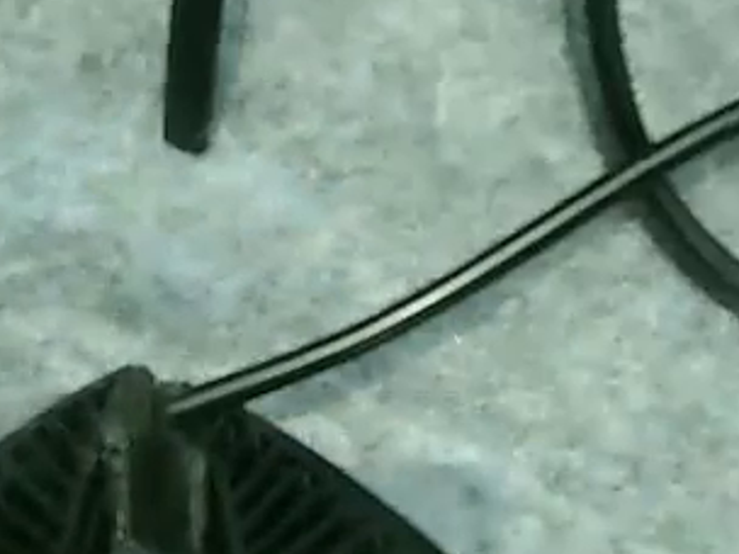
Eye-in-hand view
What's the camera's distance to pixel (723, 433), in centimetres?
12.9 centimetres.
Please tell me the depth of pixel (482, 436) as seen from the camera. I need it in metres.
0.126 metres.
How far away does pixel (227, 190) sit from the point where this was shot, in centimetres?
11.7 centimetres.
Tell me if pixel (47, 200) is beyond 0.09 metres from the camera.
Yes.
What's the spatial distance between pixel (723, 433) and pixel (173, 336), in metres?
0.062 metres.
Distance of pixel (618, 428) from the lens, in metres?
0.128 metres.
